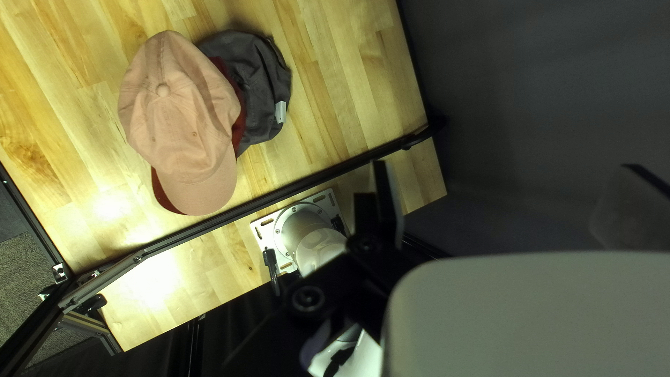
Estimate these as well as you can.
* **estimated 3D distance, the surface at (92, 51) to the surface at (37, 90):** 4.0 in
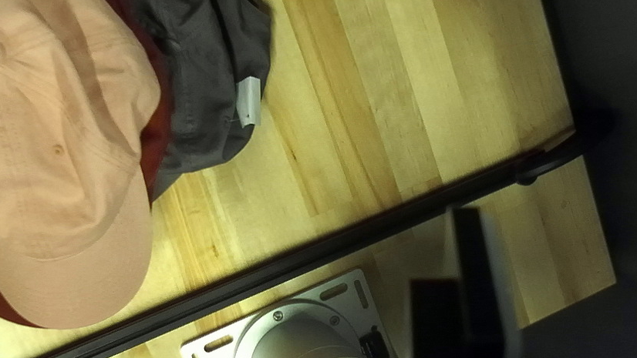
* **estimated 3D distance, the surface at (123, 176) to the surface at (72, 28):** 4.0 in
